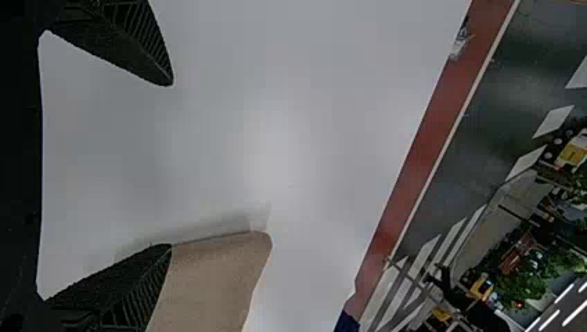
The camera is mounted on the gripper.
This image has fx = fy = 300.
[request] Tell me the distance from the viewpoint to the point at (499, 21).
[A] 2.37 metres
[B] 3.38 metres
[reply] [A]
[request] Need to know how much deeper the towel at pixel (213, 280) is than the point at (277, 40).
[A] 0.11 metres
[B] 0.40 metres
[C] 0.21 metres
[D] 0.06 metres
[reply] [A]
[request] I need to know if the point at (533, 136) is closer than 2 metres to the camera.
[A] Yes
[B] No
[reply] [B]
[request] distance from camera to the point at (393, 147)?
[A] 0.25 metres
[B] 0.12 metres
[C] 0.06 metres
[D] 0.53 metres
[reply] [D]
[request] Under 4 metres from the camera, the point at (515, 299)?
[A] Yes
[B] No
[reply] [B]
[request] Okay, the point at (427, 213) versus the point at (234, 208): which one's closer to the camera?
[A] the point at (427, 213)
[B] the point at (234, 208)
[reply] [B]
